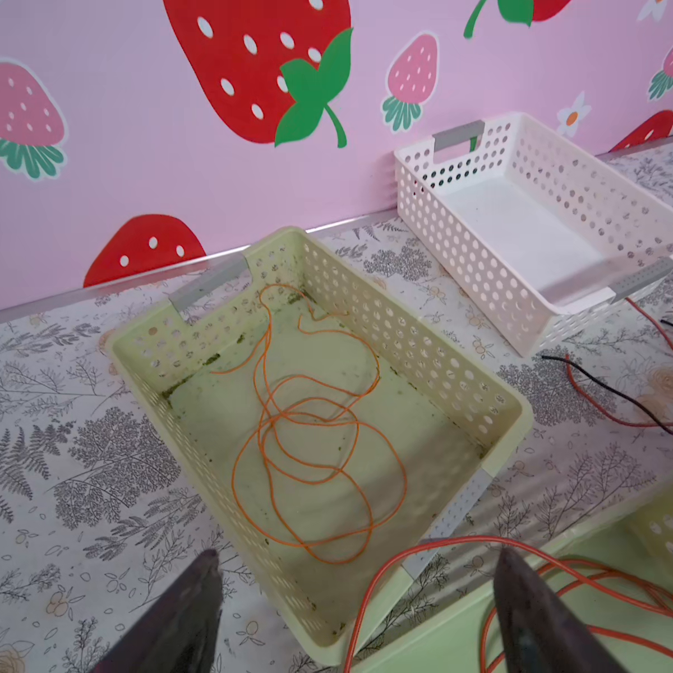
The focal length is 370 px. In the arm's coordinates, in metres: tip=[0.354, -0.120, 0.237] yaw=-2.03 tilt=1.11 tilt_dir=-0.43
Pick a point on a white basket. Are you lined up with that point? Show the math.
White basket: at (467, 257)
Spot straight below the gripper: (369, 617)
Gap right in the image ≈ 0.114 m
Gap up in the image ≈ 0.309 m
Image right, in the arm's axes = (cos(yaw), sin(yaw)) = (cos(-2.03), sin(-2.03)) = (-0.443, -0.896)
Image up, in the arm's axes = (-sin(yaw), cos(yaw)) = (0.896, -0.443)
Move = gap right * image right + gap up * image up = 0.114 * (-0.443, -0.896) + 0.309 * (0.896, -0.443) = (0.226, -0.239) m
Target = tip + move = (0.354, -0.120) + (0.226, -0.239) = (0.580, -0.359) m
Distance to move = sqrt(0.226^2 + (-0.239)^2) = 0.329 m
Lined up (within 0.02 m)? 0.329 >= 0.02, so no
